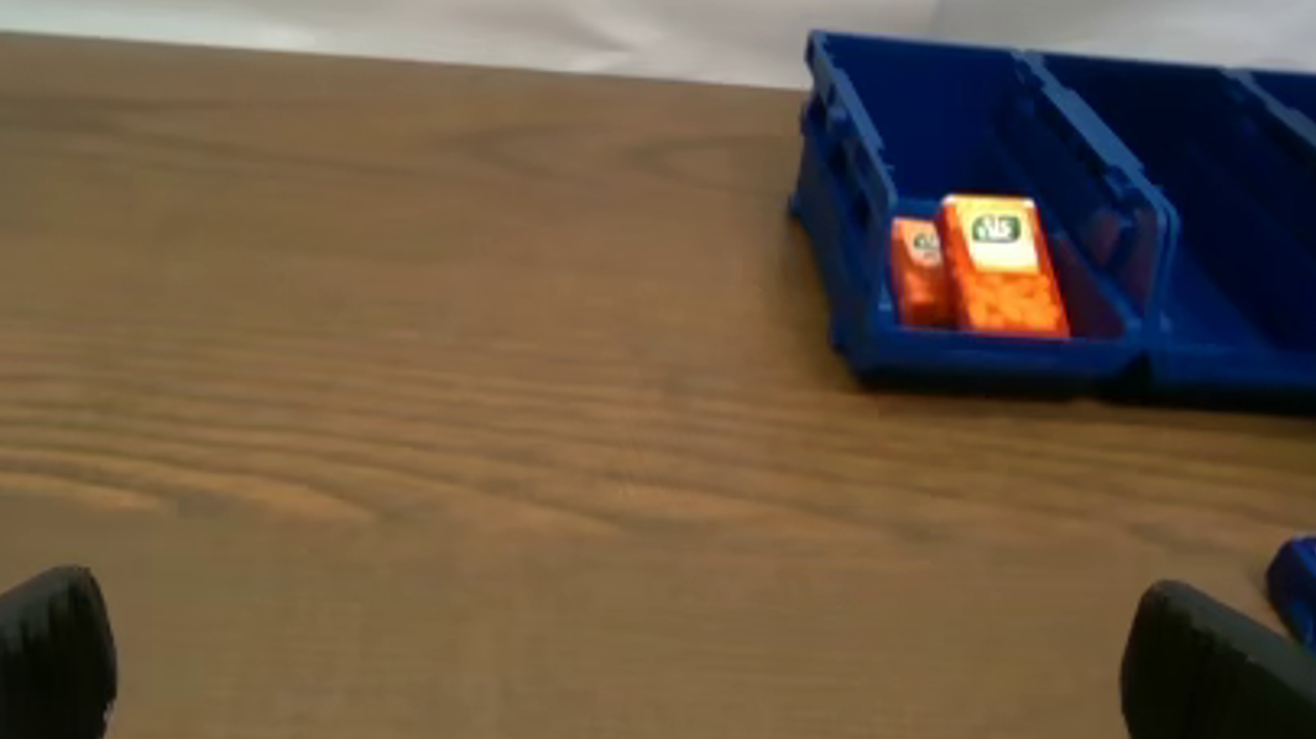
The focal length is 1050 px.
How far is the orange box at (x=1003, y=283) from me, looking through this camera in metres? 0.383 metres.
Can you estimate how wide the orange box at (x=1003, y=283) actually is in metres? 0.037 metres.
